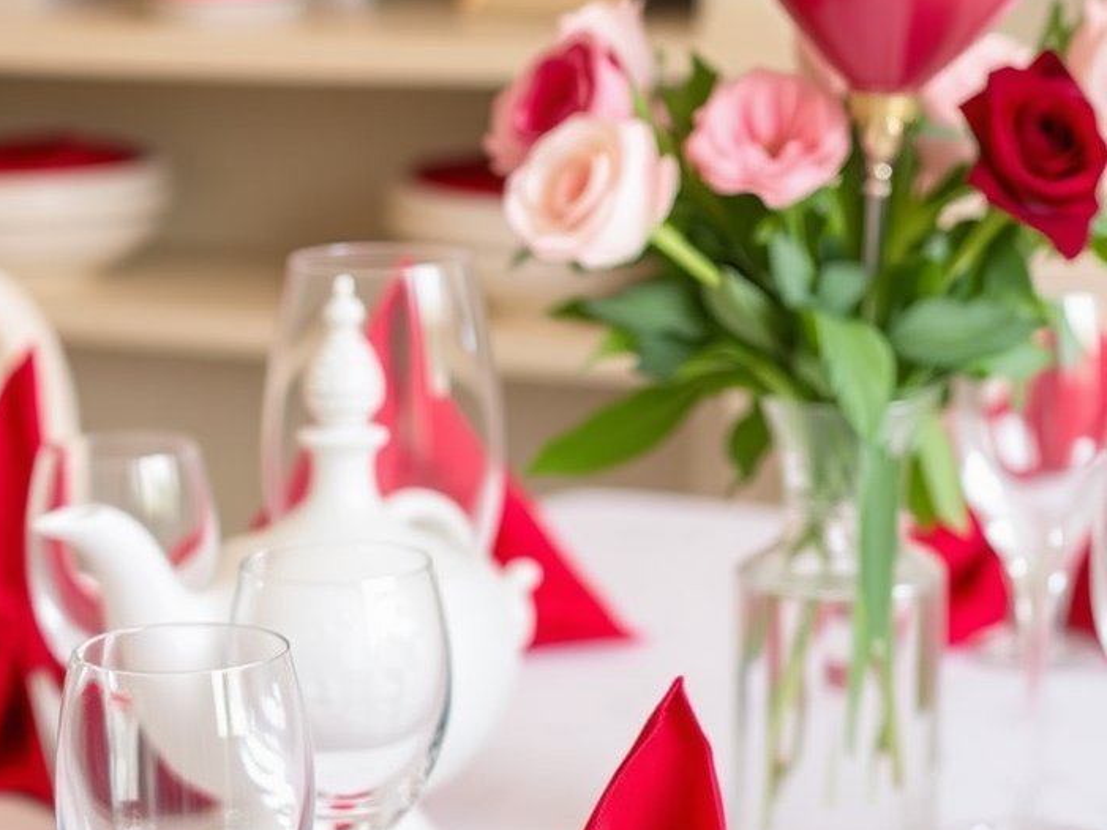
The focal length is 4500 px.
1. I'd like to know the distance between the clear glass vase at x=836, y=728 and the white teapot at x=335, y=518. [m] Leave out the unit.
0.22
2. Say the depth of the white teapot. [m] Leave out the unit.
1.79
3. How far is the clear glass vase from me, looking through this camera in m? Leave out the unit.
1.77
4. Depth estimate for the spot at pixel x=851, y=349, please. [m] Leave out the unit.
1.70
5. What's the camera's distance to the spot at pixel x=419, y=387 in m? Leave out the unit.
1.92
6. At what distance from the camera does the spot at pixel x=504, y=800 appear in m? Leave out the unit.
1.93
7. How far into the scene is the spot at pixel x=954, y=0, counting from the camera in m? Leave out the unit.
1.77
